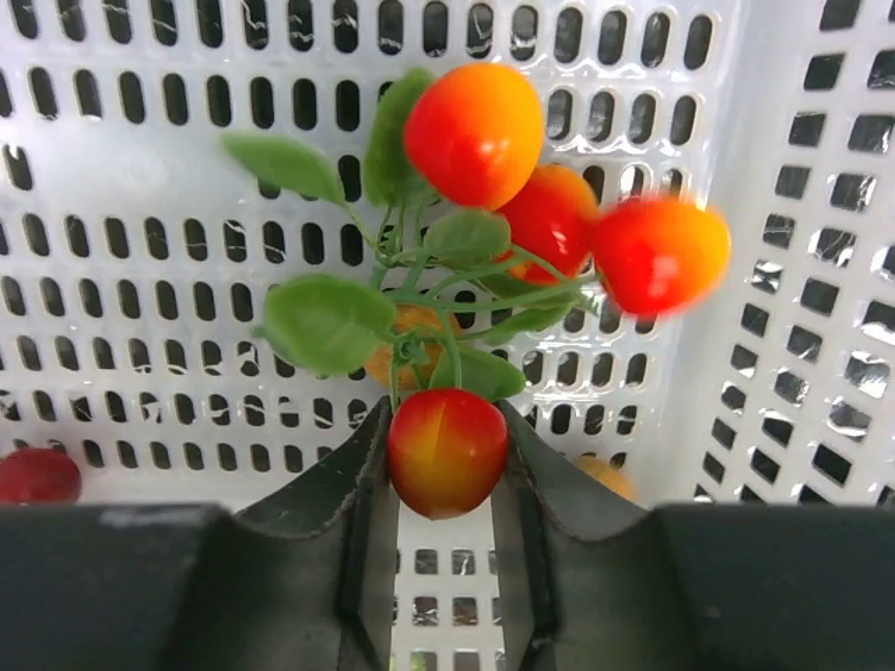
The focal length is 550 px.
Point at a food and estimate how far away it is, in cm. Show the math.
Location: (449, 439)
Edges: (448, 389), (448, 517)
Span in the image = 517 - 389 = 128 px
True span ≈ 2.6 cm
Depth = focal length × true span / span in the image = 550 × 2.6 / 128 = 11.2 cm
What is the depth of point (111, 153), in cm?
12.7
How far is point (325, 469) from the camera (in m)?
0.095
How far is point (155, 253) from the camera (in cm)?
13.9
